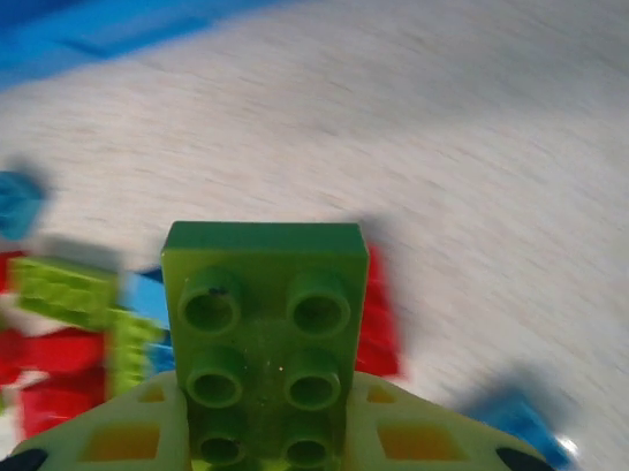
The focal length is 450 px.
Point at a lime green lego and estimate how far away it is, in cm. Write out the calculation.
Location: (67, 291)
Opposite edges: (53, 317), (67, 262)
Apparent size = √((67 − 53)² + (317 − 262)²) = 57 px
Actual size ≈ 3.4 cm
Distance from the camera = focal length × actual size ÷ apparent size = 450 × 3.4 ÷ 57 = 26.8 cm
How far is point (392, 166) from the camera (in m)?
0.223
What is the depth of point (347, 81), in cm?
22.7
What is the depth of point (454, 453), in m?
0.065
